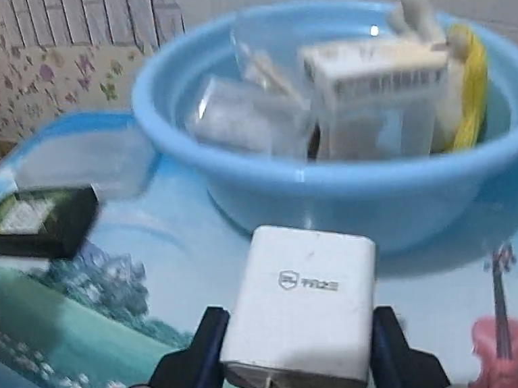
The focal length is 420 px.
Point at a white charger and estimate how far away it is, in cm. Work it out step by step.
Location: (298, 337)
Edge pixels: (228, 326), (370, 343)
Apparent size = √((370 − 228)² + (343 − 326)²) = 143 px
Physical size ≈ 3.7 cm
Depth = focal length × physical size / apparent size = 420 × 3.7 / 143 = 10.9 cm
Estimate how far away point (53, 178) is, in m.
0.279
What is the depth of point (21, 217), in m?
0.254
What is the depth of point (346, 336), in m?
0.101
